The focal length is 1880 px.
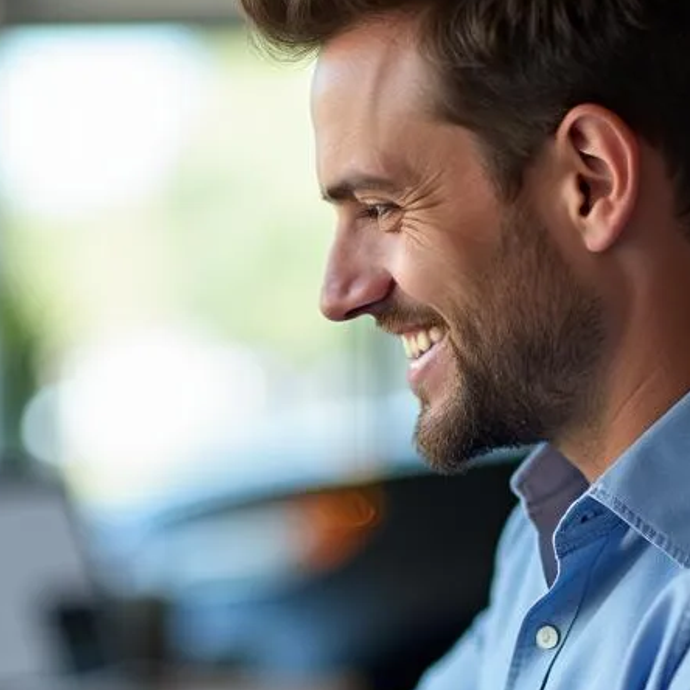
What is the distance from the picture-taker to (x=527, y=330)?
121 cm

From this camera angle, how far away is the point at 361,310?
51.3 inches

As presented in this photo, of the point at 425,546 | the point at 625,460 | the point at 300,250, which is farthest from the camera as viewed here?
the point at 300,250

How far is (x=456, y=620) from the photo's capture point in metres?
3.26

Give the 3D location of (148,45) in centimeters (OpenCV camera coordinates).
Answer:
(-64, -98, 621)

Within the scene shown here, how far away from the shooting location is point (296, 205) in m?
6.53

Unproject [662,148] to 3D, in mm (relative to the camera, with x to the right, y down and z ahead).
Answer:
(197, -121, 1191)

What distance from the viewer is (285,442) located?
6369 mm

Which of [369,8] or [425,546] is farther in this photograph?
[425,546]

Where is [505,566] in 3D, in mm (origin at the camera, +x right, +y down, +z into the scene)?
(126, 173, 1471)

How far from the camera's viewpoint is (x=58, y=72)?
6.20 m

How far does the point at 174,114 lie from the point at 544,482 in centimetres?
508

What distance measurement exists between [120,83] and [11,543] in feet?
10.7

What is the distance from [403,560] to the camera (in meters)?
3.35

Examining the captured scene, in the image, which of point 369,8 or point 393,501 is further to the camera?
point 393,501

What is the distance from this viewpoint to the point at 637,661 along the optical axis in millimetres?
1057

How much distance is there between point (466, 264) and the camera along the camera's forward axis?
121cm

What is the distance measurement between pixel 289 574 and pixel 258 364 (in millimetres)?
2962

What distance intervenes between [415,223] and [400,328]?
92mm

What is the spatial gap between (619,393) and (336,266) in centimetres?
22

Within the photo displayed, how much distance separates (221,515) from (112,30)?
2.85 metres

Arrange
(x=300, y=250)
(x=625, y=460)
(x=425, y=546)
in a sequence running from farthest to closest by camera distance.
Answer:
(x=300, y=250)
(x=425, y=546)
(x=625, y=460)

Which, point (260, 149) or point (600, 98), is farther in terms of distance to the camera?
point (260, 149)
